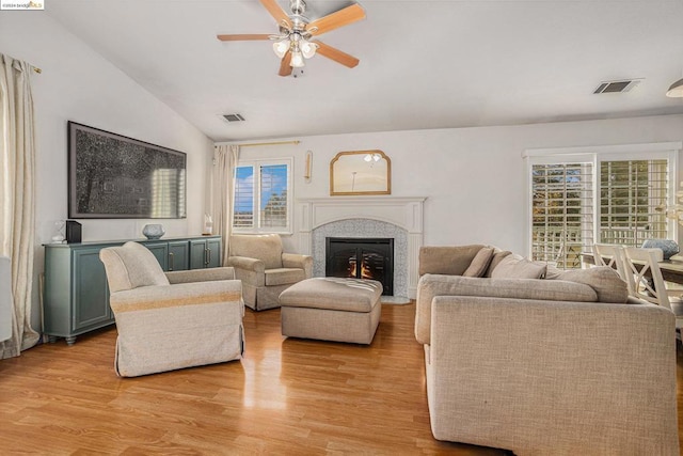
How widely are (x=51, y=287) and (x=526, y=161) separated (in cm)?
535

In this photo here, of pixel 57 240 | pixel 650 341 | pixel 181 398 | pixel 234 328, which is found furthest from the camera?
pixel 57 240

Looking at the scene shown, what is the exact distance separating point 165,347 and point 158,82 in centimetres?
319

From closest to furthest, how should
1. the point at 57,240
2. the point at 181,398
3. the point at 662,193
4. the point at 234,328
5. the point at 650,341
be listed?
1. the point at 650,341
2. the point at 181,398
3. the point at 234,328
4. the point at 57,240
5. the point at 662,193

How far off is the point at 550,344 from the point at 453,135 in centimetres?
375

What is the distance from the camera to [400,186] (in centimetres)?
478

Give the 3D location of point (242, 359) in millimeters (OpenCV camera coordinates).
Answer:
(-747, 994, 2516)

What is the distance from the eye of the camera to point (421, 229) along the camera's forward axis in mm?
4656

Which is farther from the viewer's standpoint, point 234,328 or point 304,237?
point 304,237

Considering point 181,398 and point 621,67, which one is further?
point 621,67

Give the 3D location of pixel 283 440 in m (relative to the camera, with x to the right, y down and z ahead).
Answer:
(-0.27, 1.00, 1.57)

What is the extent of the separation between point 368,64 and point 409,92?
2.29 feet

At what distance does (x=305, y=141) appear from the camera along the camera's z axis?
16.8 feet

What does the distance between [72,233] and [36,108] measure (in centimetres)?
112

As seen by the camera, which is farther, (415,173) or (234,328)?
(415,173)

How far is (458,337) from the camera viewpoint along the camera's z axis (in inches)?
57.9

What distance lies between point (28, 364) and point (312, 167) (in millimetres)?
3770

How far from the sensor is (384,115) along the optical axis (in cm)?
438

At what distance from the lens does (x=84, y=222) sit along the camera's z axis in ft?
11.1

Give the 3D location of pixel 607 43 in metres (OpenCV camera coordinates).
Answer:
(2.27, -1.58, 2.84)

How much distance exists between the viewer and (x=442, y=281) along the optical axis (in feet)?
5.51

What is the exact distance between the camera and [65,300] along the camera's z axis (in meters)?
2.83

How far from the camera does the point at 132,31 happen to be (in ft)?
10.3
